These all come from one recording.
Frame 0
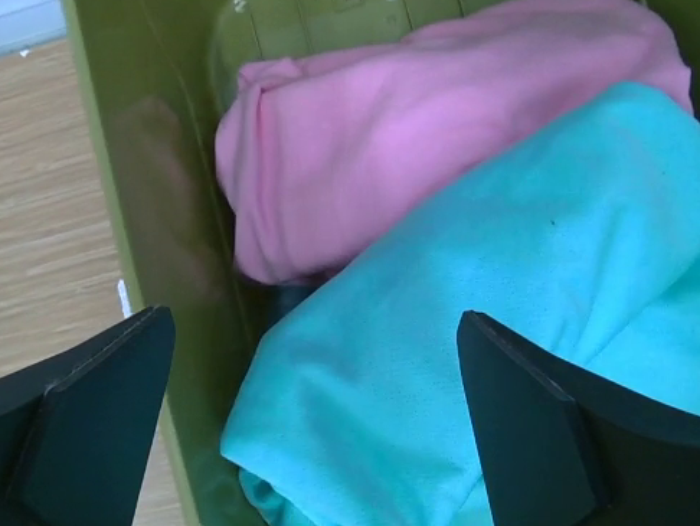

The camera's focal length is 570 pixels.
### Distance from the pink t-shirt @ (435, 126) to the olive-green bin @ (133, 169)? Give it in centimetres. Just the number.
13.4

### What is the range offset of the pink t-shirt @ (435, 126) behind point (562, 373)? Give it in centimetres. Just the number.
15.8

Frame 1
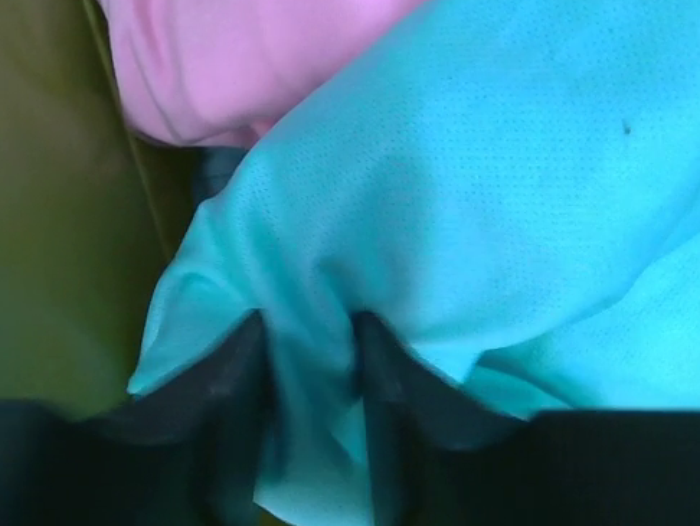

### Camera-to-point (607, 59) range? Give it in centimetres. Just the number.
11.3

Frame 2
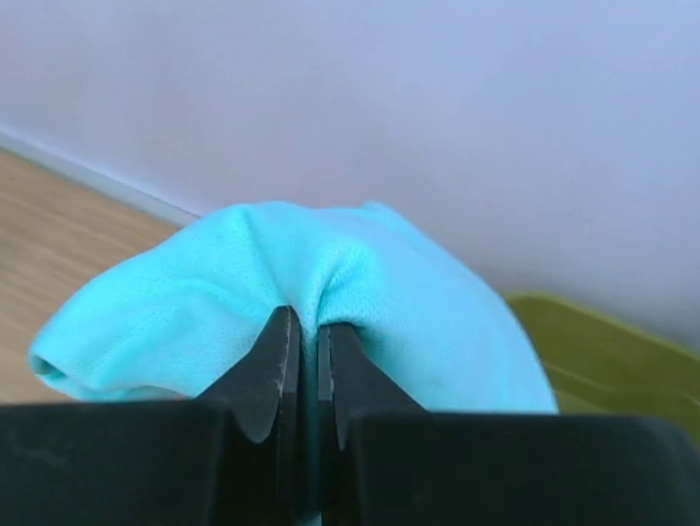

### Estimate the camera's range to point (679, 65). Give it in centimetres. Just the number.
39.9

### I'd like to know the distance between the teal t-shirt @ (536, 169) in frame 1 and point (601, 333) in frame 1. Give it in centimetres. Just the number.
7.1

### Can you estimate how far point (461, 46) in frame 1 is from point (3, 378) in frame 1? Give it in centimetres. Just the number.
12.6

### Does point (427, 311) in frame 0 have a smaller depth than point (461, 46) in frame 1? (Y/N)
N

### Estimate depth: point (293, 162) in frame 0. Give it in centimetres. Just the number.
28.0

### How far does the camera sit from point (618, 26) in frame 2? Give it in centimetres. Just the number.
39.4

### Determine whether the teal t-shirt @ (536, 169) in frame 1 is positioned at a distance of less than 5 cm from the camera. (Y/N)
N

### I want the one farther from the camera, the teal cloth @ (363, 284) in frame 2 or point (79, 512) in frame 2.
teal cloth @ (363, 284) in frame 2

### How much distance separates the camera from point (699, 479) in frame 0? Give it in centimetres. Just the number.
5.7

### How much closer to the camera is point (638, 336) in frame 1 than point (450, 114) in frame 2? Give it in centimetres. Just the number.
33.3

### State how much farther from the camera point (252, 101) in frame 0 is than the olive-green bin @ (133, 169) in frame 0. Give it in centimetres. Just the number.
6.8

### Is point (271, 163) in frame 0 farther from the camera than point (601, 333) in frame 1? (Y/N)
Y

